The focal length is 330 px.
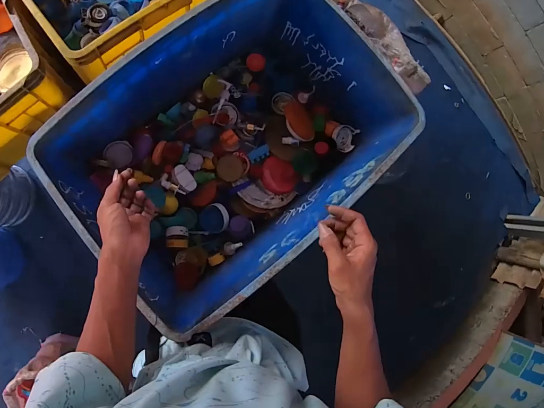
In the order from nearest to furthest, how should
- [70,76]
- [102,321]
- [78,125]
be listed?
[102,321] < [78,125] < [70,76]

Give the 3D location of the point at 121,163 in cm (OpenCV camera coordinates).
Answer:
(-34.6, -9.7, 69.5)

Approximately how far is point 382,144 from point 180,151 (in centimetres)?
46.1

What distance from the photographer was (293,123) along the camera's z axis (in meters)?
0.789

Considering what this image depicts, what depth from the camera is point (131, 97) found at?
1.846ft

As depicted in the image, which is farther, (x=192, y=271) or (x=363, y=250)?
(x=192, y=271)

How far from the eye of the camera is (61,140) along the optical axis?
469mm

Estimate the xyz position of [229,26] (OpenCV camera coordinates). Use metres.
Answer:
(-0.074, -0.378, 0.620)

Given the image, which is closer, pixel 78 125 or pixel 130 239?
pixel 130 239

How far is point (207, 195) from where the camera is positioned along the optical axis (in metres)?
0.775

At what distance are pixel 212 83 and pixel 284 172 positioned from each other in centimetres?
29.4

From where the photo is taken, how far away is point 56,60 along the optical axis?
0.651 metres

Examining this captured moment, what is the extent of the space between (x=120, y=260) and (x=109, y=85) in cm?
30.1

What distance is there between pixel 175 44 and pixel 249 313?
1.455 meters

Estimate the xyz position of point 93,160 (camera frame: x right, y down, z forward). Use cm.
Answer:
(-37.8, -9.5, 61.6)

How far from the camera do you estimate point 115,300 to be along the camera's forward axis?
364 mm

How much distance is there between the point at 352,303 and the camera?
381 mm

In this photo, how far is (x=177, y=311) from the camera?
538mm

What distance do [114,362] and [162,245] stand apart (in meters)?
0.462

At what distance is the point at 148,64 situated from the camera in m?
0.513

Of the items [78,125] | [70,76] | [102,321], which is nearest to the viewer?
[102,321]

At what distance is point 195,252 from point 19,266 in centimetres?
91.7
